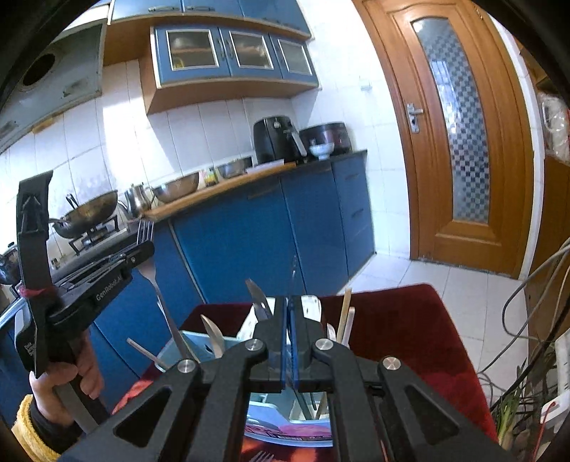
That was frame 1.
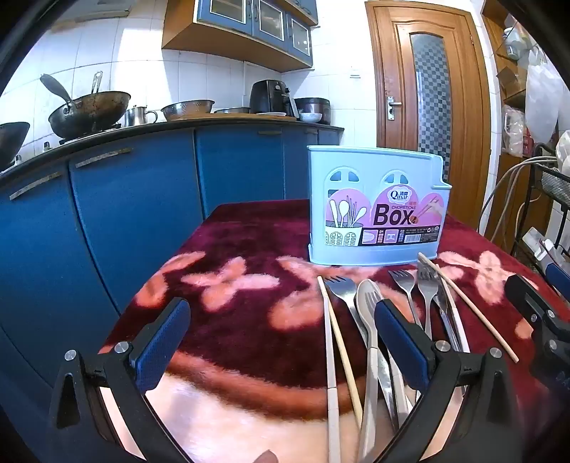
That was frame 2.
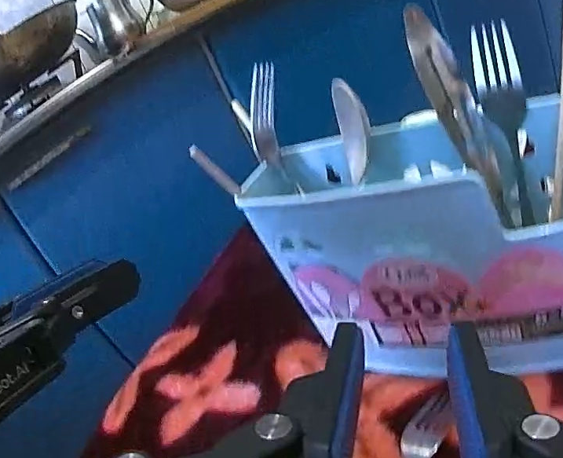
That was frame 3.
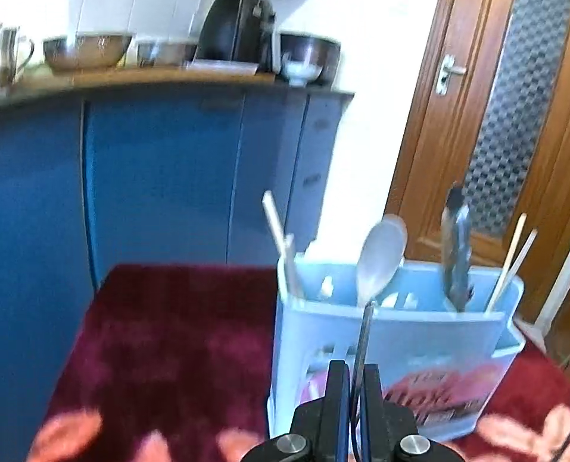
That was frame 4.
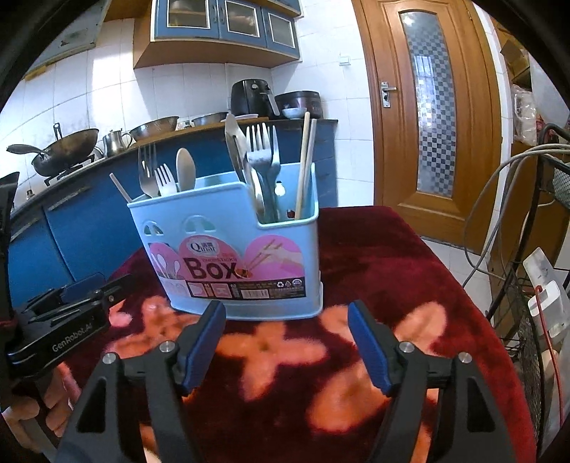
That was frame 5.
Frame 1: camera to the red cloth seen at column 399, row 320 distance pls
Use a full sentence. The red cloth seen at column 399, row 320 lies at roughly 32.1 centimeters from the camera.
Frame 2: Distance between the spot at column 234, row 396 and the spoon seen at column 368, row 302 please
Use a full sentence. Between the spot at column 234, row 396 and the spoon seen at column 368, row 302, the distance is 12.6 centimeters.
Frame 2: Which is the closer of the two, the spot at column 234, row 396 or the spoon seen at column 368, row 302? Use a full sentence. Looking at the spot at column 234, row 396 and the spoon seen at column 368, row 302, the camera sits closer to the spot at column 234, row 396.
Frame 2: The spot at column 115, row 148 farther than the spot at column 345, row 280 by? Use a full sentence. From the viewpoint, the spot at column 115, row 148 is farther than the spot at column 345, row 280 by approximately 16.5 centimeters.
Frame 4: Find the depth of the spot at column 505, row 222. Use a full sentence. The distance between the camera and the spot at column 505, row 222 comes out to 136.2 centimeters.
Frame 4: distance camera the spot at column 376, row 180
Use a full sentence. The spot at column 376, row 180 sits 158.3 centimeters from the camera.
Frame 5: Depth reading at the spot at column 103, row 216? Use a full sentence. The image puts the spot at column 103, row 216 at a depth of 47.5 centimeters.
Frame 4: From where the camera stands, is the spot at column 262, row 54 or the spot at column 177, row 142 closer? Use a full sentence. Comparing the spot at column 262, row 54 and the spot at column 177, row 142, the smaller distance from the camera belongs to the spot at column 177, row 142.
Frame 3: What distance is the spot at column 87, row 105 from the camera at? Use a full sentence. Seen from the camera, the spot at column 87, row 105 lies at a depth of 64.2 centimeters.
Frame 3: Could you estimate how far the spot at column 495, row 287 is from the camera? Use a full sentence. The spot at column 495, row 287 has a depth from the camera of 21.5 centimeters.
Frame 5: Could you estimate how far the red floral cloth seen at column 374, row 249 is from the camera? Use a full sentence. Looking through the camera, the red floral cloth seen at column 374, row 249 is about 29.8 centimeters away.
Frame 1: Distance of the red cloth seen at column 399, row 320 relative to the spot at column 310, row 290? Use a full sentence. A straight line from the spot at column 310, row 290 to the red cloth seen at column 399, row 320 would be 78.8 centimeters long.
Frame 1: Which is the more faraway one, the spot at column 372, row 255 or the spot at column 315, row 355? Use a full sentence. Comparing how far the spot at column 372, row 255 and the spot at column 315, row 355 are from the camera, the farther is the spot at column 372, row 255.
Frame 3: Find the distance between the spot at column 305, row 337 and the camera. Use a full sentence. From the lens, the spot at column 305, row 337 is about 36.3 centimeters away.
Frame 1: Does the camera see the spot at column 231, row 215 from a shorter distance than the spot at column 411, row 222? yes
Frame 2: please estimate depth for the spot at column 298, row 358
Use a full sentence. The distance between the lens and the spot at column 298, row 358 is 13.7 centimeters.
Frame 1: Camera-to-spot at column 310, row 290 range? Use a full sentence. From where the picture was taken, the spot at column 310, row 290 is about 110.1 centimeters away.
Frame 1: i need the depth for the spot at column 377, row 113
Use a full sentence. The distance between the camera and the spot at column 377, row 113 comes out to 109.6 centimeters.
